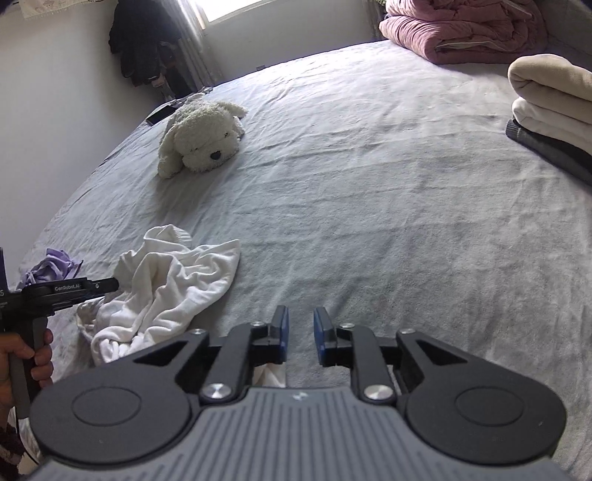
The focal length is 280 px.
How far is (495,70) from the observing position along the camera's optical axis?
1.624 ft

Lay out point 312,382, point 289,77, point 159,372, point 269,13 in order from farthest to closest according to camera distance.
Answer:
point 269,13 > point 289,77 > point 312,382 > point 159,372

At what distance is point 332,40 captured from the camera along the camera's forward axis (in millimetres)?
1857

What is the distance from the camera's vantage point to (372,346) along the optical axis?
8.2 centimetres

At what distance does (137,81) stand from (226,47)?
0.885 metres

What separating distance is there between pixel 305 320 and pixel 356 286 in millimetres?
51

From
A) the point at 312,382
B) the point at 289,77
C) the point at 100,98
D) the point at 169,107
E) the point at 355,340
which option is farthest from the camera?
the point at 100,98

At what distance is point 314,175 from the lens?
1.208 ft

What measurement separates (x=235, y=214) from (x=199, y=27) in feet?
8.524

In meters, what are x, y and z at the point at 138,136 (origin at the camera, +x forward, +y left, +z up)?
(1.171, 0.823, 0.565)

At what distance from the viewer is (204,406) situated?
0.173ft

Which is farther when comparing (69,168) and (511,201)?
(69,168)

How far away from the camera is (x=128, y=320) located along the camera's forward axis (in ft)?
0.821

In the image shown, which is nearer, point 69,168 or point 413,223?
point 413,223

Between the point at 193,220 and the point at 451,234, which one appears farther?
the point at 193,220

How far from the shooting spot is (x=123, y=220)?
0.479 meters

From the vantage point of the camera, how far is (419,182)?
292mm

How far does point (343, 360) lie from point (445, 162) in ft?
1.023

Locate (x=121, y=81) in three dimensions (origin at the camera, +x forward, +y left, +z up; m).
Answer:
(1.758, 1.573, 1.467)

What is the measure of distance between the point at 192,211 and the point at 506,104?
0.600 meters

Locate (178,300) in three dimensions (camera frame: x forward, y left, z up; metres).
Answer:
(0.259, 0.122, -0.056)

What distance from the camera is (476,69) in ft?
1.716

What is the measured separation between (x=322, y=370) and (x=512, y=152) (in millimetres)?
364
